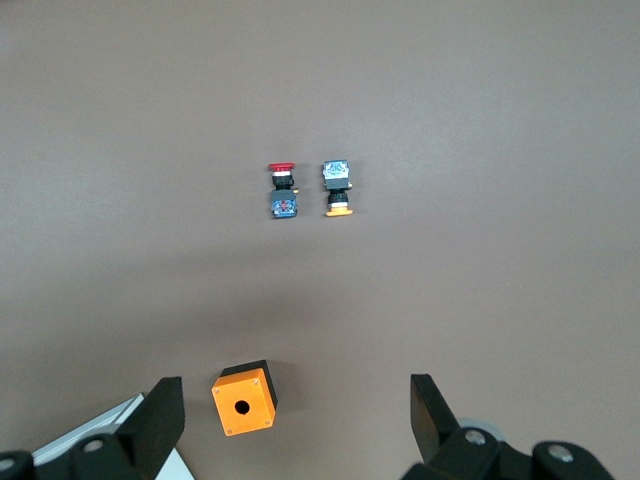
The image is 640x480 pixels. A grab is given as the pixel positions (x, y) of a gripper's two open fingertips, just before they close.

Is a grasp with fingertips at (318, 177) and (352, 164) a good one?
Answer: Yes

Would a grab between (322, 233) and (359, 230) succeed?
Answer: No

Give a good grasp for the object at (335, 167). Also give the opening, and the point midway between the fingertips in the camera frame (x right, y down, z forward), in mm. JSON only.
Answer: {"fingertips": [[319, 189], [357, 186]], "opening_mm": 56, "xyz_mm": [23, -78, 569]}

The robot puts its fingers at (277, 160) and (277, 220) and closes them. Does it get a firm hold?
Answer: Yes

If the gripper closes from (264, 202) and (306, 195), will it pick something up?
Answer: Yes

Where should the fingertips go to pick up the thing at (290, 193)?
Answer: [[266, 191], [303, 189]]

